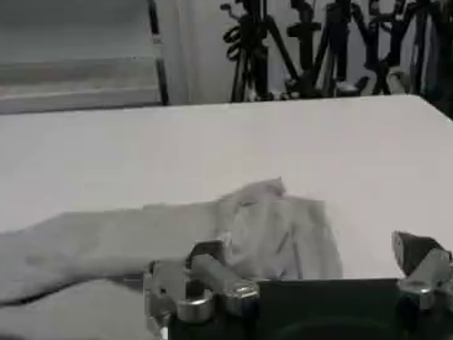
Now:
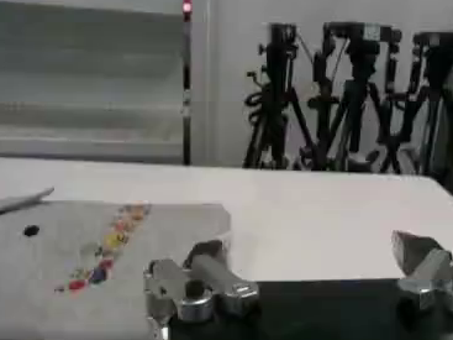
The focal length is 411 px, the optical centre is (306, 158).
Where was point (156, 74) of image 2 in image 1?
[121, 18]
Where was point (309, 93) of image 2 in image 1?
[288, 21]
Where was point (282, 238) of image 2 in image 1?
[262, 172]
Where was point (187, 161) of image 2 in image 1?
[166, 105]
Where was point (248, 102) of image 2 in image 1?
[226, 38]
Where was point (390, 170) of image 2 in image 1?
[380, 94]
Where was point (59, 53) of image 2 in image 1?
[17, 4]
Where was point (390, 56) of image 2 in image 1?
out of view
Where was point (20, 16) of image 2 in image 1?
out of view
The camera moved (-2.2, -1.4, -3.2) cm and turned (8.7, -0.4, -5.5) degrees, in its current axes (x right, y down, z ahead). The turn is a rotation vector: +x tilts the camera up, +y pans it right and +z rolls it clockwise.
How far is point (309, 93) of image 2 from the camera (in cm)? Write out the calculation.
Same point in image 1: (288, 21)
Lens distortion: small
Without the rotation = (288, 21) rotated by (-8.7, 0.4, 5.5) degrees = (301, 87)
Shift in x = 301 − 309 = -8 px, too small to triangulate
Estimated depth ≈ 166.0 cm
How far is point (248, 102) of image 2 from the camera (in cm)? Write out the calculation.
Same point in image 1: (226, 38)
Lens distortion: small
Without the rotation = (226, 38) rotated by (-8.7, 0.4, 5.5) degrees = (240, 97)
Shift in x = 240 − 248 = -8 px, too small to triangulate
Estimated depth ≈ 142.4 cm
